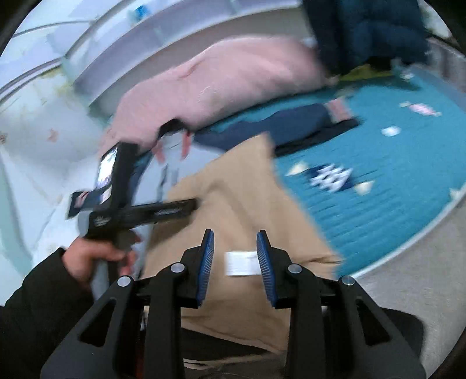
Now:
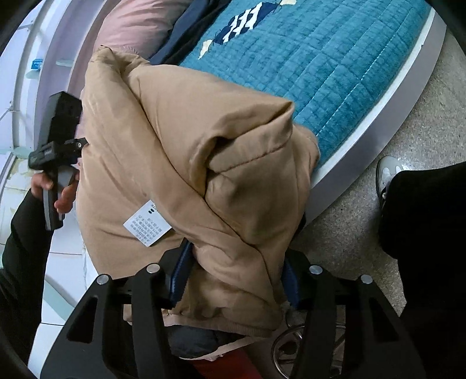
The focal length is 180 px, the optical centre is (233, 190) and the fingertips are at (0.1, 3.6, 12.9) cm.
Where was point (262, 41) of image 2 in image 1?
[336, 208]
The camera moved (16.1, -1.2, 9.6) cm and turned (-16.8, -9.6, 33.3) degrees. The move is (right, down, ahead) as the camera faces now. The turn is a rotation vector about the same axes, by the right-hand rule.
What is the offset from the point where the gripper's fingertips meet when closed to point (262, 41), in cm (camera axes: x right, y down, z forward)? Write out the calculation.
In image 1: (336, 208)
Lens distortion: too large to triangulate
Depth by eye ≈ 15.3 cm
Right of the camera ≈ 3.3 cm
Down from the camera ≈ -17.2 cm
Offset = (right, down, depth) − fingertips = (3.3, -17.2, 15.3) − (0.1, 3.6, 12.9) = (3.2, -20.8, 2.4) cm
Between the fingers? no
